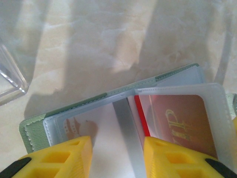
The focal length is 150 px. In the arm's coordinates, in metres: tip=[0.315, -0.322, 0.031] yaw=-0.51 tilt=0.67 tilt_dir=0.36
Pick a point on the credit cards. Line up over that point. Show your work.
Credit cards: at (181, 122)
Going straight down, the gripper lands at: (110, 139)
Gap right in the image ≈ 0.019 m
Gap up in the image ≈ 0.017 m
Image right, in the arm's axes = (cos(yaw), sin(yaw)) = (cos(-0.51), sin(-0.51)) = (0.873, -0.488)
Image up, in the arm's axes = (-sin(yaw), cos(yaw)) = (0.488, 0.873)
Move = gap right × image right + gap up × image up = 0.019 × (0.873, -0.488) + 0.017 × (0.488, 0.873) = (0.025, 0.006) m
New position = tip + move = (0.315, -0.322) + (0.025, 0.006) = (0.340, -0.316) m
Length of the move = √(0.025² + 0.006²) = 0.026 m
Lined up before moving (within 0.02 m)? 0.026 ≥ 0.02, so no
